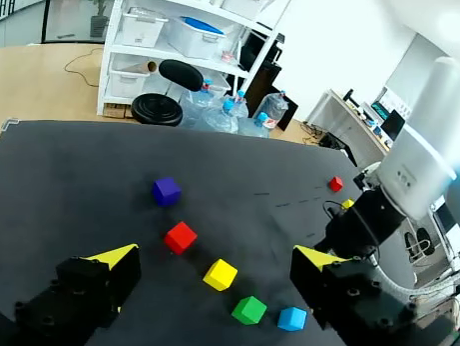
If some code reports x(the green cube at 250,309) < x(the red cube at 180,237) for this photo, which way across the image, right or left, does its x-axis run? left
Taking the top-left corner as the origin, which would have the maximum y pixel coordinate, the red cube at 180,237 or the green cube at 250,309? the green cube
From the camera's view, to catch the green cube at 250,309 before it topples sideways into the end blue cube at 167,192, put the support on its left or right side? left
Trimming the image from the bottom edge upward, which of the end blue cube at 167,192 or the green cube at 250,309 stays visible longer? the end blue cube
